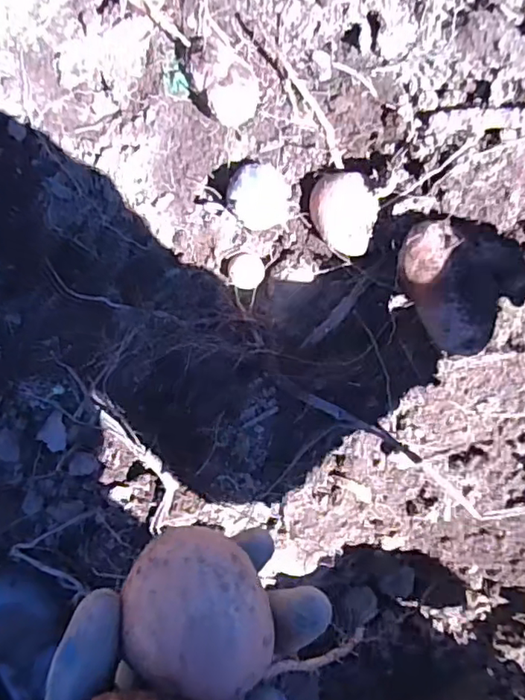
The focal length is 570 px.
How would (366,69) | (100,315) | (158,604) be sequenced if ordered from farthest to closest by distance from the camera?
(100,315) > (366,69) > (158,604)

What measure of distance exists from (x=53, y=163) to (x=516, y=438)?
470 millimetres

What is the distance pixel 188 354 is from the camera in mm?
477

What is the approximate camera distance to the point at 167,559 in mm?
215

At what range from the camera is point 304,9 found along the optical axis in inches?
16.66

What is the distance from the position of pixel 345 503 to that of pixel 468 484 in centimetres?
13.5

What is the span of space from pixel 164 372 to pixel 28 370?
0.352 feet

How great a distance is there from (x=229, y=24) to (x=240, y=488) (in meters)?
0.351

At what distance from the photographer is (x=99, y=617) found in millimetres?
216

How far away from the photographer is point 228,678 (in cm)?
20.1

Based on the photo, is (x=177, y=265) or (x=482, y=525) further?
(x=482, y=525)

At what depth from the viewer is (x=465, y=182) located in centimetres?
43.7

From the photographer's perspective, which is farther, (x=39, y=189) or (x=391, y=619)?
(x=391, y=619)

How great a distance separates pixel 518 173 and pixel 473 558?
14.94 inches

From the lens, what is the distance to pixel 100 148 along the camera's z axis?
44.7cm

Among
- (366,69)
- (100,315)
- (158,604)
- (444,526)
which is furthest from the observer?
(444,526)

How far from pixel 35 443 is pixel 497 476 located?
0.433 meters

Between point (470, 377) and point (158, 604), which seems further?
point (470, 377)

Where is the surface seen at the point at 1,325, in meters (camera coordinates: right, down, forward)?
(-0.203, -0.019, 0.440)

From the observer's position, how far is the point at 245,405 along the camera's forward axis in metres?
0.455

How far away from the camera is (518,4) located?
1.344ft

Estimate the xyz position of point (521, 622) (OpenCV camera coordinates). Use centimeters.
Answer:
(25.9, 27.3, 57.9)

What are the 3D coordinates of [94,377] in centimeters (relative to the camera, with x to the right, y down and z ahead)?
(-13.5, 2.2, 45.8)
